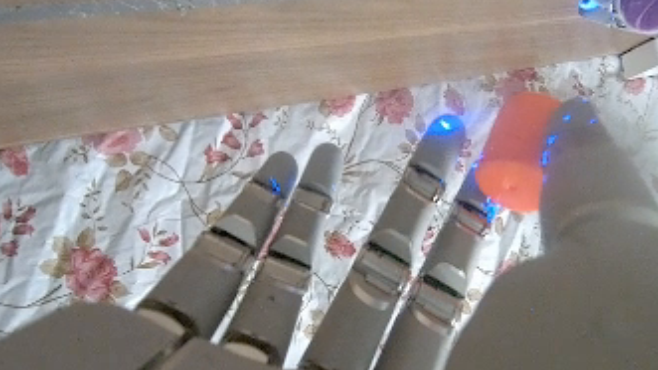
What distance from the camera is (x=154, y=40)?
1.280 ft

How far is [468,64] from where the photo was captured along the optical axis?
63.9 centimetres

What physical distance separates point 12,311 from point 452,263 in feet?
1.859

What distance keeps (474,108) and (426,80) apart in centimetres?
9.1

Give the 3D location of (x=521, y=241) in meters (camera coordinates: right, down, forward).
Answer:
(0.298, 0.081, 0.654)

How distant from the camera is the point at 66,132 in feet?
1.735

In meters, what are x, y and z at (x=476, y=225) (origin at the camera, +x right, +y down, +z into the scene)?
(0.044, 0.011, 0.128)

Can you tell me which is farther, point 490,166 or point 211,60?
point 211,60

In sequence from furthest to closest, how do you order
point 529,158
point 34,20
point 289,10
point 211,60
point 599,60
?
point 599,60
point 211,60
point 289,10
point 34,20
point 529,158

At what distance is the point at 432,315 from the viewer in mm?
112

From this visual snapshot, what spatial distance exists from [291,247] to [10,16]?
29.8cm

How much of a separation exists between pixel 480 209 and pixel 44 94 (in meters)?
0.430

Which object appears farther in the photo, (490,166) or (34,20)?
(34,20)

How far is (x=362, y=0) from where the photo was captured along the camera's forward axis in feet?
1.334

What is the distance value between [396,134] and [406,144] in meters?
0.019

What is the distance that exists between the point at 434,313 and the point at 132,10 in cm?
31.7

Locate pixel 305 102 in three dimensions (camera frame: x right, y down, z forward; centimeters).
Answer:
(-2.8, -9.8, 63.0)

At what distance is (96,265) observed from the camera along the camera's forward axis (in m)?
0.545

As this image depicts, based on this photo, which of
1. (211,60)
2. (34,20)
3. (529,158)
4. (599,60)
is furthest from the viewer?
(599,60)

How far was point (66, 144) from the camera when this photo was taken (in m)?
0.556

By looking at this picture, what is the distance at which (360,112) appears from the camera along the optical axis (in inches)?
25.71

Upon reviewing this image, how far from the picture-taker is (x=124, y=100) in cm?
48.9
